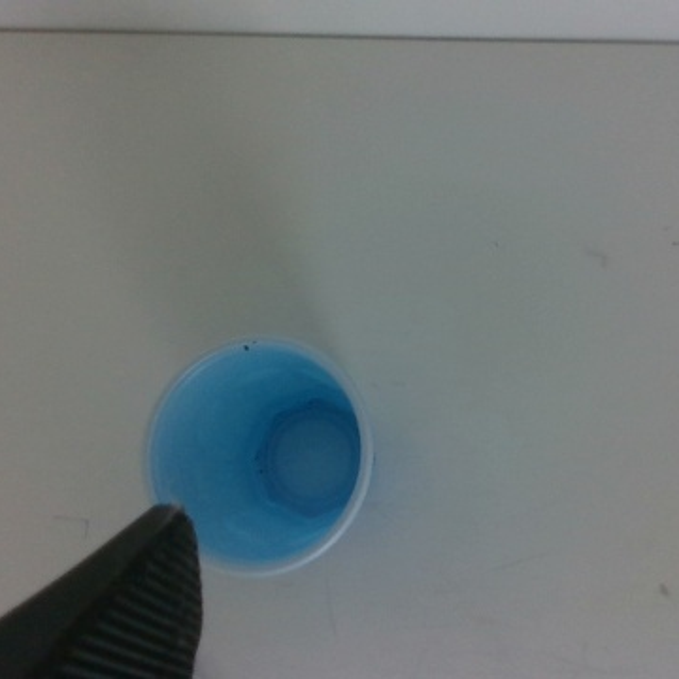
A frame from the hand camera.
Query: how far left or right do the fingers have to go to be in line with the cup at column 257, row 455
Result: left 0.068 meters
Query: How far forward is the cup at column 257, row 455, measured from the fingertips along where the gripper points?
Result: 0.198 meters
